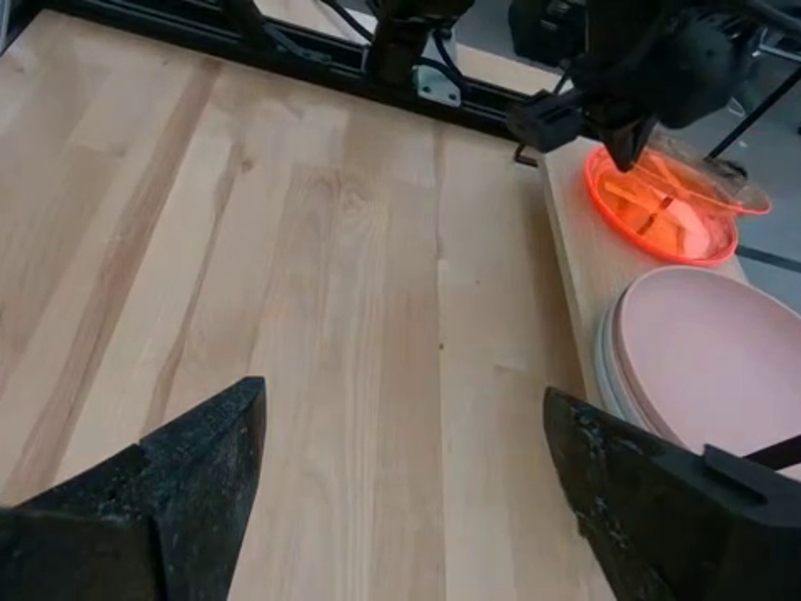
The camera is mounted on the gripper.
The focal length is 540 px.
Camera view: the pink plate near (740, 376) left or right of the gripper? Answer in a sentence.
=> Relative to the gripper, the pink plate near (740, 376) is on the right.
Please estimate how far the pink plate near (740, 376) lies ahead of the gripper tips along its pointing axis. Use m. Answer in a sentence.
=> Ignoring sideways offset, the pink plate near (740, 376) is ahead of the fingertips along the approach axis by 0.243 meters.
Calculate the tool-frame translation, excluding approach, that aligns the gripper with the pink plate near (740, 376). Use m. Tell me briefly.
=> Move 0.270 meters to the right and 0.125 meters down.
